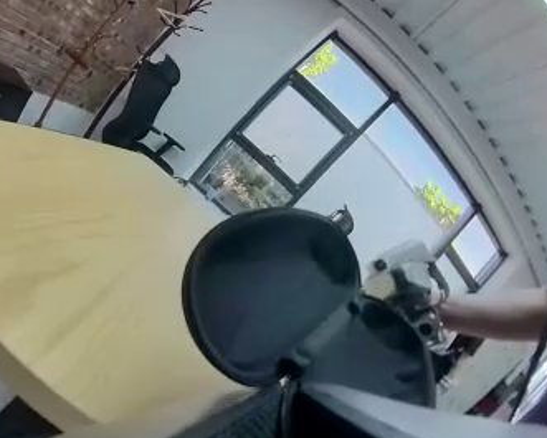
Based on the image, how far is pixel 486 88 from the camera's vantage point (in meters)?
1.66

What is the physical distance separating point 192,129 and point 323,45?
1559mm

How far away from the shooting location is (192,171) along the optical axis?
225.3 centimetres

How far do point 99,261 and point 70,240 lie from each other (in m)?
0.03

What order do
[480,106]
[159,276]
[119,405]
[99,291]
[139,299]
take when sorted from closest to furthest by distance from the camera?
1. [119,405]
2. [99,291]
3. [139,299]
4. [159,276]
5. [480,106]

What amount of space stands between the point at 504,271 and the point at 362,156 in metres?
2.31

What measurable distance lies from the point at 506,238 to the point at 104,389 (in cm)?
355.0

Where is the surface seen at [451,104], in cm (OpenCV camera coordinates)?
(165.0, -113.7, 199.3)

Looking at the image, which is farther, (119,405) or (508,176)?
(508,176)

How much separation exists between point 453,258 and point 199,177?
296.3 centimetres

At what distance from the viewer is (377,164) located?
243.3cm

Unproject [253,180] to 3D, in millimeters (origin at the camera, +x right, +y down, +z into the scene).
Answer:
(-194, -375, 2456)

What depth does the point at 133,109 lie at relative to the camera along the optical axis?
1.64m

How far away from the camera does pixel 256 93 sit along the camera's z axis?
212.4cm

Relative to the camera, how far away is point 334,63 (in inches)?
92.17

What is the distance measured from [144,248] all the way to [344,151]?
2.42 m

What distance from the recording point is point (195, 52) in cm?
200.6

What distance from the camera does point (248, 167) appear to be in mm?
2444

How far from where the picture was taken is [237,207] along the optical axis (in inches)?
97.57

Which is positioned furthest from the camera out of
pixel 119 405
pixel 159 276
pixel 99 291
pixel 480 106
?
pixel 480 106

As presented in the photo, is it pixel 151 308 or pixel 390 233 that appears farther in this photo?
pixel 390 233

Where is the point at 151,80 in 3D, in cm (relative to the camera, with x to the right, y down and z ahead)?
(-88.3, -103.2, 165.6)
